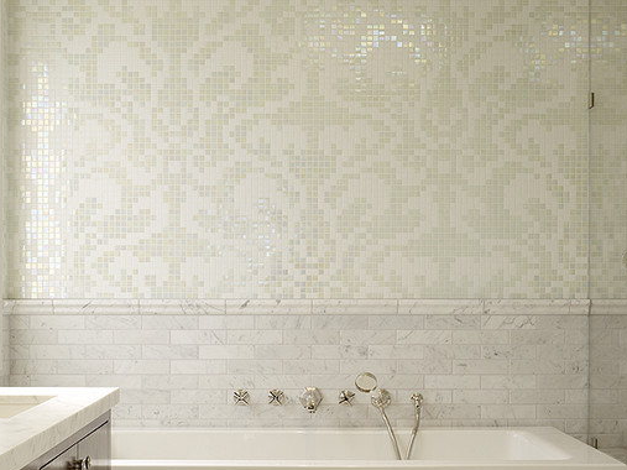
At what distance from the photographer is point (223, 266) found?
398 centimetres

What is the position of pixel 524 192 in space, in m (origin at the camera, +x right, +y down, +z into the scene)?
(0.83, -0.17, 4.04)

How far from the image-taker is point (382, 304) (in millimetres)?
3975

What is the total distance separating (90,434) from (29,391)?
0.26 metres

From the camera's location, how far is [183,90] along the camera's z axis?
4002 millimetres

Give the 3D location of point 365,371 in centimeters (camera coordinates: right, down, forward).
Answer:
(20, 54, 398)

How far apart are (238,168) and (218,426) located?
1020 mm

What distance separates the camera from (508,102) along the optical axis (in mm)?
4061

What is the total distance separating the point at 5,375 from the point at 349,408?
1.35 metres

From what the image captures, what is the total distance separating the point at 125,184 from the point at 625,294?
191cm

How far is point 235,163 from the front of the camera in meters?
3.99

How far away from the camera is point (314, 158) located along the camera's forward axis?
401cm

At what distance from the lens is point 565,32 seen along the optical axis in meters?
4.08

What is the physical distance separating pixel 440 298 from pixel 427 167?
518 millimetres

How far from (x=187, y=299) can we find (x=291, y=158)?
0.69 m

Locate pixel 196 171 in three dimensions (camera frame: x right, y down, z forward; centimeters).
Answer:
(-46, -25, 399)

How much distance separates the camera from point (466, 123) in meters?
4.05

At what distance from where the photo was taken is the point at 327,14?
4051mm
